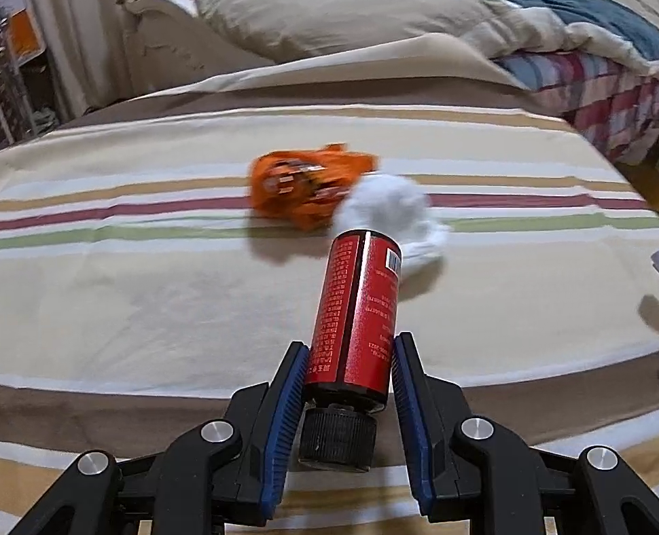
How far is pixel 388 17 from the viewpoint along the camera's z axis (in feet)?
1.305

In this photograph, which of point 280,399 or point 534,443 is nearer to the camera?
point 280,399

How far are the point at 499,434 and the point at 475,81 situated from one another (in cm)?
33.7

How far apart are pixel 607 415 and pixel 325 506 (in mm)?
120

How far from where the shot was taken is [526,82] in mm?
496

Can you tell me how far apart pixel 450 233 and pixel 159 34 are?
3.884ft

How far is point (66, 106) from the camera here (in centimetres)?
145.5

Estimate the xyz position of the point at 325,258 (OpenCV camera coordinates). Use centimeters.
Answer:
(-0.2, -0.4, 20.4)

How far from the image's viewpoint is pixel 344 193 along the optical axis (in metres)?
0.192

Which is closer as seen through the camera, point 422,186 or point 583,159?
point 422,186

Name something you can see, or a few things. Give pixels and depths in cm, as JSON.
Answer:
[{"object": "red cylindrical bottle", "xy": [359, 316], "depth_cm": 11.2}, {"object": "shiny crinkled orange wrapper", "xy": [306, 187], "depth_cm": 19.6}, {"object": "matt striped cloth sheet", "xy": [71, 280], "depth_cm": 19.2}]

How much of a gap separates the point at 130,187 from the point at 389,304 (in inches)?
8.06

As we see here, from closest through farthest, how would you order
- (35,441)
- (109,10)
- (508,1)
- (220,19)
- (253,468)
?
(253,468) → (35,441) → (508,1) → (220,19) → (109,10)

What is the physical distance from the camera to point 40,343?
0.542 feet

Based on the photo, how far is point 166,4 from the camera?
0.733 metres

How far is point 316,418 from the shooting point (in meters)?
0.103

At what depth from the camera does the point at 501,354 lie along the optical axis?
0.165 metres

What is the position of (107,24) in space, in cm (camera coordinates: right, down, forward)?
(-96.7, -102.3, 137.4)
